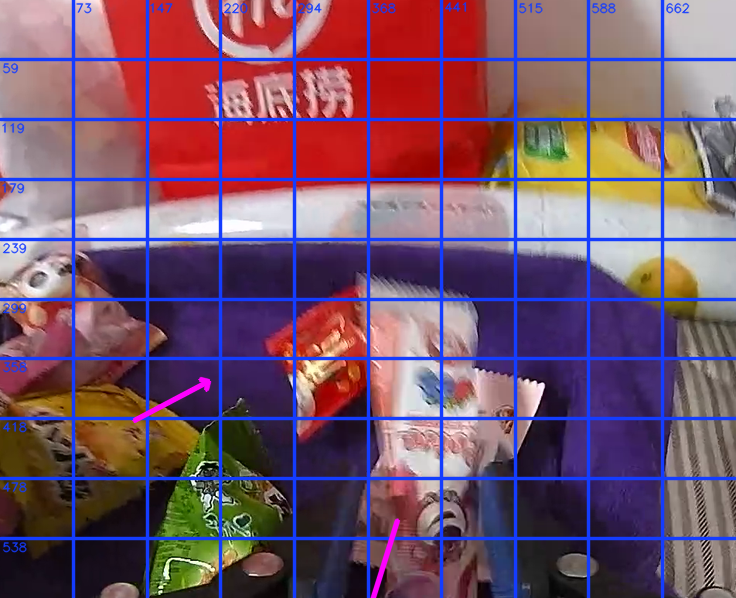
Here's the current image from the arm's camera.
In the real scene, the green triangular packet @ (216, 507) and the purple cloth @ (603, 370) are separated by 13.0 centimeters, point to point.
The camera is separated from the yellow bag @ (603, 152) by 25.1 centimeters.
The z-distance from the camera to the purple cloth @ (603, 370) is 14.9 centimeters.
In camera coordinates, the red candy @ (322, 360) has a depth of 17.4 centimeters.
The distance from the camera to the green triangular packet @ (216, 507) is 9.4 centimeters.
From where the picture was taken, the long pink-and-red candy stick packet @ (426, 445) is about 11.3 centimeters away.
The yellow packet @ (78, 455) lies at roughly 13.7 centimeters from the camera.
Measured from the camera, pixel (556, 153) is 25.1 centimeters away.
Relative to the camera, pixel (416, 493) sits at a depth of 10.8 centimeters.
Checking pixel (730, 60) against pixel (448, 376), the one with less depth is pixel (448, 376).
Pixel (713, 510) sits 13.0 centimeters from the camera.
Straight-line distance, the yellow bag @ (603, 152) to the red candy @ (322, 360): 20.7 centimeters.
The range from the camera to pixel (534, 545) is 7.5 centimeters.
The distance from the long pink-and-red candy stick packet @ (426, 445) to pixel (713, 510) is 12.2 centimeters.
